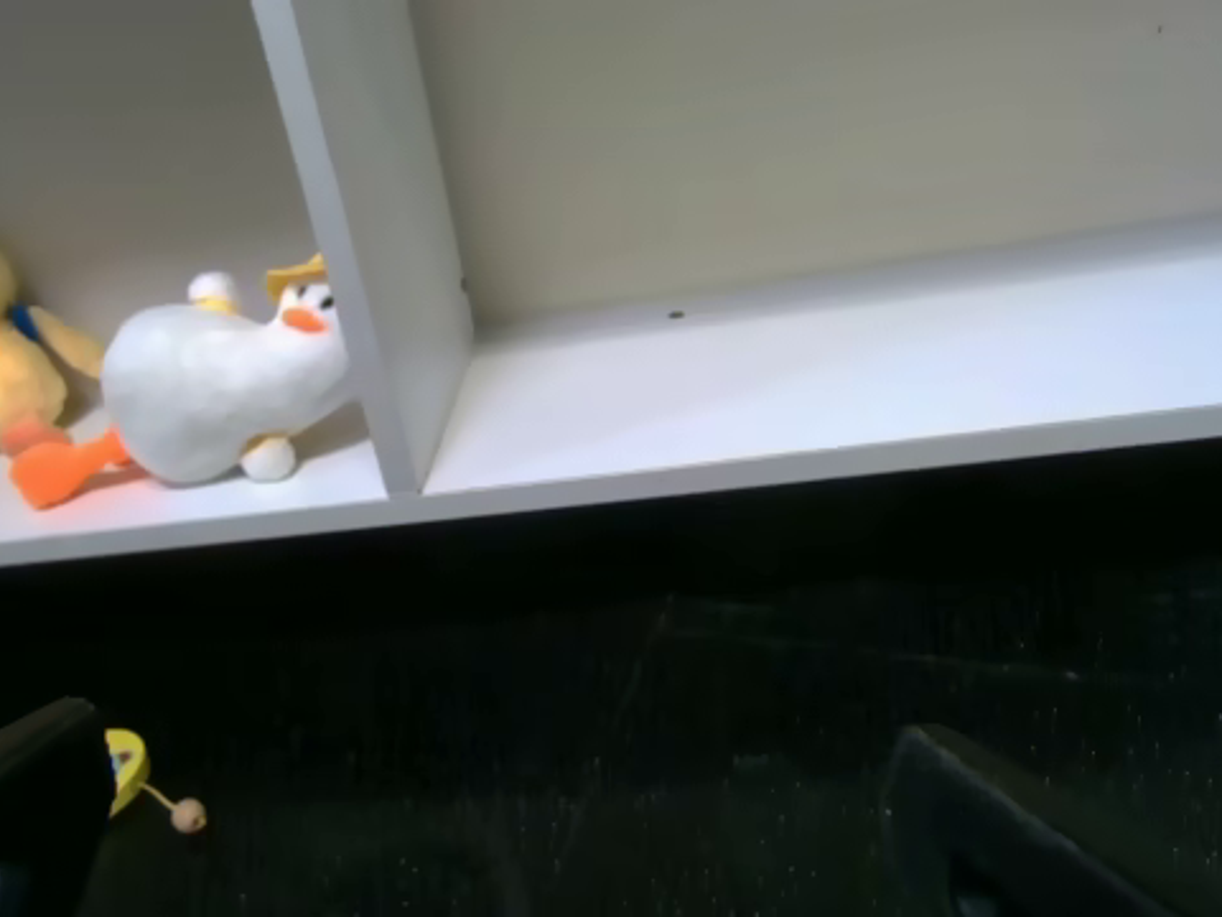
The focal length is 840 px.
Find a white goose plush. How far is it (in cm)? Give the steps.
Position in the image: (220, 383)
Endpoints: (159, 307), (191, 482)
Size in the image = sqrt((191 - 159)^2 + (482 - 307)^2) = 178 px
True size: about 7.5 cm
Distance = focal length * true size / size in the image = 840 * 7.5 / 178 = 35.4 cm
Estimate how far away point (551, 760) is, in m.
0.309
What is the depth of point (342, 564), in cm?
45.1
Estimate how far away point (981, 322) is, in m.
0.371
